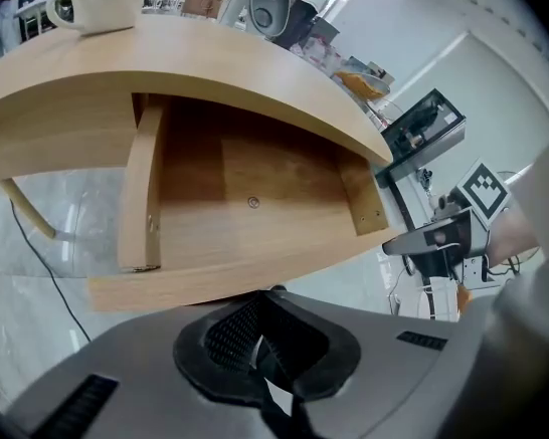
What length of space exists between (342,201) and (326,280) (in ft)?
1.70

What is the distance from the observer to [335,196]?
0.940 feet

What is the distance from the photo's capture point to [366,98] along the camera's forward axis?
1.26m

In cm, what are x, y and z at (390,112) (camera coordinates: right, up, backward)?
(179.9, 159.9, -170.7)

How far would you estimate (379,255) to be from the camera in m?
1.02

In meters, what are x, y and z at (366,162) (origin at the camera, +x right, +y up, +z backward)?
(0.192, 0.116, -0.280)

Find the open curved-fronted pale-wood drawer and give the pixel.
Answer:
(242, 203)

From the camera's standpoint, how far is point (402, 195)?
169.0cm

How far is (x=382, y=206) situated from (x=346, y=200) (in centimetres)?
7.3

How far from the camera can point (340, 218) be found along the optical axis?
0.28m

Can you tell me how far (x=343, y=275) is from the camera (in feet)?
2.47

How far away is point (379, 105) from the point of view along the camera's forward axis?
5.720 feet

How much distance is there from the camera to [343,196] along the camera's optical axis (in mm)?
302
